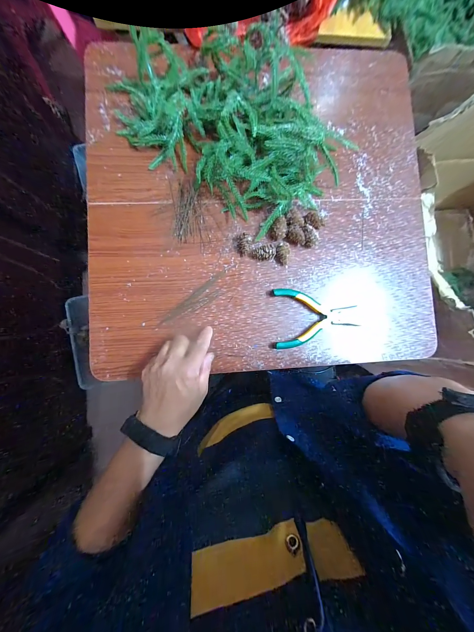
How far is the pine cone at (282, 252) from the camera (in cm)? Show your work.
Edge pixels: (283, 241), (282, 265)
Actual span parallel to the image plane ≈ 4.0 cm
Span in pixels = √((283 - 282)² + (265 - 241)²) = 24 px
Focal length ≈ 220 px
Distance from the camera = focal length × actual span / span in pixels = 220 × 4.0 / 24 = 36.7 cm
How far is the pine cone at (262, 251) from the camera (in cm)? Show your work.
Edge pixels: (249, 253), (276, 251)
Actual span parallel to the image plane ≈ 4.4 cm
Span in pixels = √((276 - 249)² + (253 - 251)²) = 27 px
Distance from the camera = focal length × actual span / span in pixels = 220 × 4.4 / 27 = 35.9 cm
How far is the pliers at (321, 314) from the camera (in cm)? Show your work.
Edge pixels: (270, 292), (359, 325)
Actual span parallel to the image plane ≈ 16.0 cm
Span in pixels = √((359 - 270)² + (325 - 292)²) = 95 px
Distance from the camera = focal length × actual span / span in pixels = 220 × 16.0 / 95 = 37.1 cm
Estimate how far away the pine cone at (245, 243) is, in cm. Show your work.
Edge pixels: (244, 232), (244, 256)
Actual span parallel to the image plane ≈ 4.0 cm
Span in pixels = 256 - 232 = 24 px
Distance from the camera = focal length × actual span / span in pixels = 220 × 4.0 / 24 = 36.7 cm
